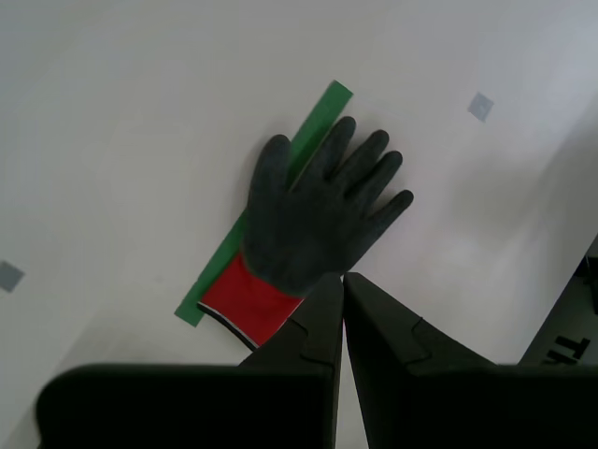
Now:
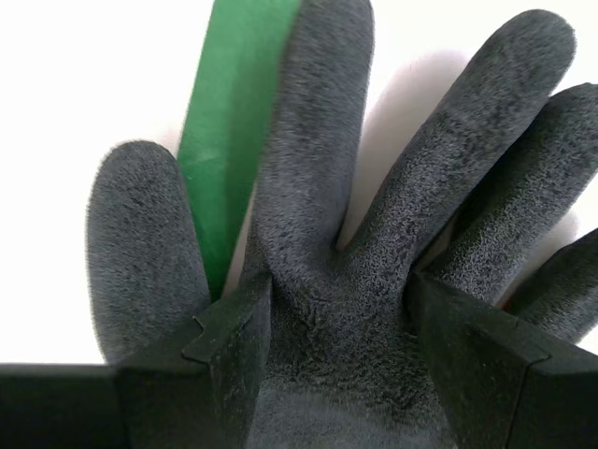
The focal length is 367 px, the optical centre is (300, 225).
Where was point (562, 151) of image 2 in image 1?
[388, 165]
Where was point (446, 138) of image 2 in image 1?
[361, 156]
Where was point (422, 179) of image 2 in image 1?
[354, 164]
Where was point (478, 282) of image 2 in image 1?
[363, 197]
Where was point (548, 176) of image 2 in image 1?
[383, 173]
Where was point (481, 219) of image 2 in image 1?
[367, 181]
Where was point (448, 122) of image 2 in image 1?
[362, 153]
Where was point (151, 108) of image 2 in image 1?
[286, 131]
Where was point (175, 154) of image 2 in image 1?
[288, 145]
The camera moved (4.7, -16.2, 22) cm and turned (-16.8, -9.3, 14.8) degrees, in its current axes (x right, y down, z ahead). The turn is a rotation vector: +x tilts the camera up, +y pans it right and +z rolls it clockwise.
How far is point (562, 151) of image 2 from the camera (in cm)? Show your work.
In image 1: (388, 165)
Lens distortion: small
Without the rotation = (388, 165) rotated by (16.8, 9.3, -14.8) degrees = (431, 6)
Disparity in y = 6 - 151 = -145 px
Pixels from centre = 6 - 225 = -219 px
Depth = (focal length · move down - pixels from centre · move ahead) / disparity = (367 · (-16.2) - (-219) · 22) / (-145) = (-5945.4 - (-4818)) / (-145) = -1127.4 / (-145) = 7.8 cm
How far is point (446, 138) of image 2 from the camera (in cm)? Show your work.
In image 1: (361, 156)
Lens distortion: small
Without the rotation = (361, 156) rotated by (16.8, 9.3, -14.8) degrees = (397, 5)
Disparity in y = 5 - 138 = -133 px
Pixels from centre = 5 - 225 = -220 px
Depth = (focal length · move down - pixels from centre · move ahead) / disparity = (367 · (-16.2) - (-220) · 22) / (-133) = (-5945.4 - (-4840)) / (-133) = -1105.4 / (-133) = 8.3 cm
